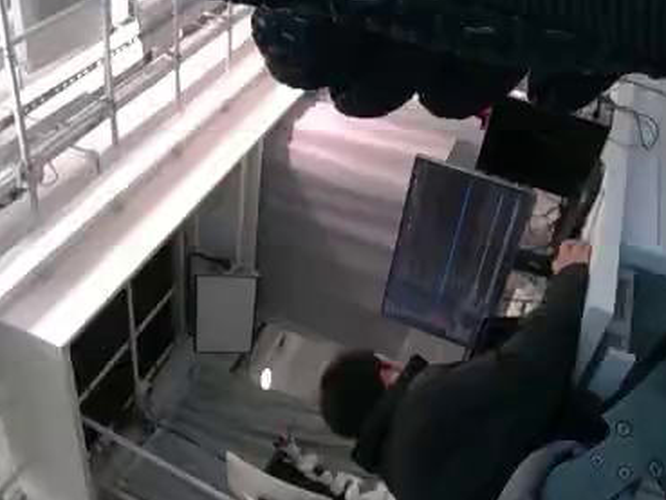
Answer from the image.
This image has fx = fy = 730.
Prompt: Camera-to-spot at (513,20) range?
A: 68 mm B: 44 mm C: 104 mm
Response: A

Prompt: Is it the case that the spot at (555,351) is closer to the camera than the spot at (573,20)?
A: Yes B: No
Response: B

Prompt: Depth reading at the spot at (643,486)?
A: 111 mm B: 190 mm
Response: B

Prompt: Looking at this photo, what's the depth of the spot at (582,35)?
A: 107 mm B: 175 mm C: 66 mm D: 286 mm
Response: C

Prompt: Work out how far the spot at (533,11) is from the camera's viewpoint.
A: 66 mm B: 111 mm
Response: A

Prompt: How distant is the spot at (533,11) from the spot at (513,20) in mm?
Response: 2 mm

